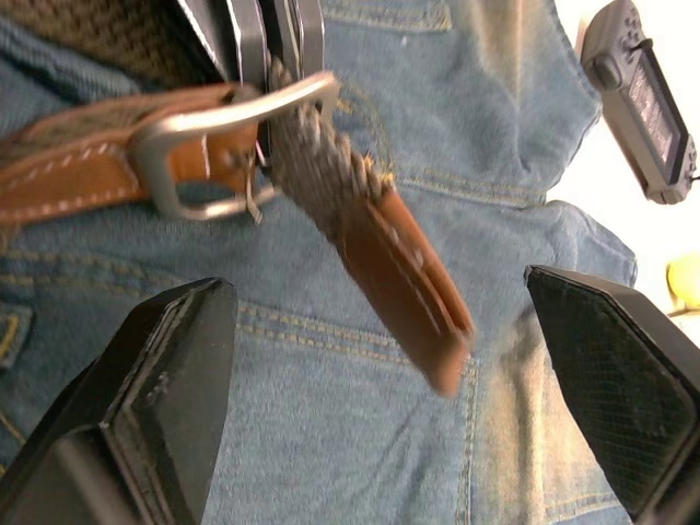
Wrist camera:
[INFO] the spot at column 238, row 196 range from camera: 132 mm.
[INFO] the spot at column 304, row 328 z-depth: 157 mm.
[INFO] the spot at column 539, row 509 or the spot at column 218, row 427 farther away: The spot at column 539, row 509.
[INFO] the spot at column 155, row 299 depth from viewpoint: 76 mm.
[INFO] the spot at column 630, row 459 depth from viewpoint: 67 mm.
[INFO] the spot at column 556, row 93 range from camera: 314 mm.
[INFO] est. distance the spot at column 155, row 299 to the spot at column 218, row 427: 28 mm.
